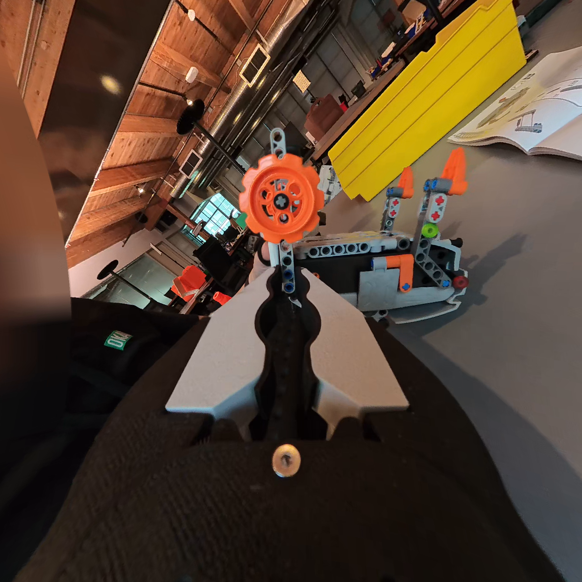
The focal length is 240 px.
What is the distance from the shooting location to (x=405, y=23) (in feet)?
15.806

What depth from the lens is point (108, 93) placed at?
2.402m

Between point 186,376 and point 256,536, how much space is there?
0.043m

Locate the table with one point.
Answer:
(519, 315)

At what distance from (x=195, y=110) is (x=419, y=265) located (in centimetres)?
317.1

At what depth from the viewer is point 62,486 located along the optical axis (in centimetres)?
19.0

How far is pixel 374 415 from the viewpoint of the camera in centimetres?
6.2

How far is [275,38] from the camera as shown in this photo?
498.6 centimetres

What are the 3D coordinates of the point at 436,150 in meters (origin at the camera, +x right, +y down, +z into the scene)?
(0.225, -0.216, 0.376)

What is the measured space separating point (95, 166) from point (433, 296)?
3.848 m

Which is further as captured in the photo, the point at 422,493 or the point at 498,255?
the point at 498,255

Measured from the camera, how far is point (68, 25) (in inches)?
83.37

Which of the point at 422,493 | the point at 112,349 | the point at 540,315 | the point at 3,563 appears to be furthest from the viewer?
the point at 112,349

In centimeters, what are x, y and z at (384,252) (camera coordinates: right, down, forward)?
(5.9, -2.5, 15.5)

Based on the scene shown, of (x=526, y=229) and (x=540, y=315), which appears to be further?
(x=526, y=229)

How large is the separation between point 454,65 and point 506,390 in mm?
441

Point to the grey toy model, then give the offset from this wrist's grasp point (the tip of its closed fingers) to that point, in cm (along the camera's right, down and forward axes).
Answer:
(393,271), offset (6.4, 0.1, -0.6)

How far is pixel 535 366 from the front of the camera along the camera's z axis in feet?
0.392

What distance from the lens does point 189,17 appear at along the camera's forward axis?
352.0 cm
